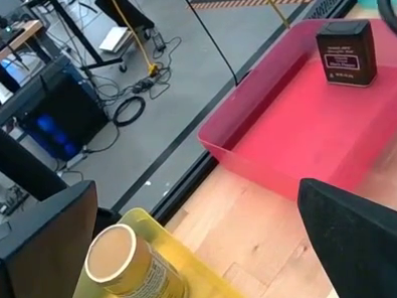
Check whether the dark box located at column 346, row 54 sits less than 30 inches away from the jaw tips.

yes

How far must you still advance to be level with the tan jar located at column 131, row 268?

The axial distance from the jaws to the tan jar located at column 131, row 268 is 13.3 centimeters.

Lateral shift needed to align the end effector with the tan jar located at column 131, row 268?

The side offset from the fingertips to the tan jar located at column 131, row 268 works out to 3.9 centimeters left.

